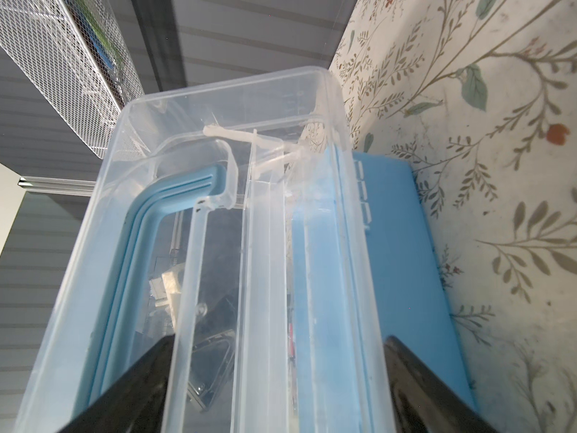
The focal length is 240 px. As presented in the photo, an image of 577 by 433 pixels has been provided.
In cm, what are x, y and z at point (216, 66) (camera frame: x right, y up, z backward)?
(-14.5, 28.0, -47.4)

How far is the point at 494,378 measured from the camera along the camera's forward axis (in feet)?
0.462

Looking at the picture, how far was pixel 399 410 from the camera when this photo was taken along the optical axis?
3.28 inches

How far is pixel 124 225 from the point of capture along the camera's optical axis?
0.406 ft

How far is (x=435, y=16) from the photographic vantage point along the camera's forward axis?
0.195 m

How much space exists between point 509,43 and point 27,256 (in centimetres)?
123.3

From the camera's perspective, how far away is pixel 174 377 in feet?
0.281

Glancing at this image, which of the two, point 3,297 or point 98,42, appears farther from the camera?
point 3,297

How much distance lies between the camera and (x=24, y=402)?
88 millimetres

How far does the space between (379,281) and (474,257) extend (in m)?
0.059

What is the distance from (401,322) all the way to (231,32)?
0.475 metres

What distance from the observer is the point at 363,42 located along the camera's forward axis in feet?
1.014

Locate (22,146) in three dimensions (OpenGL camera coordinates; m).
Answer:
(-0.784, 0.192, -0.679)

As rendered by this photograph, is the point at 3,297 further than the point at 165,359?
Yes

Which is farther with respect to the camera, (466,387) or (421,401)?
(466,387)

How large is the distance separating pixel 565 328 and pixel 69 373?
8.31 inches

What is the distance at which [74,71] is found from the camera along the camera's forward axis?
13.52 inches

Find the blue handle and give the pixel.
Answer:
[141, 232]
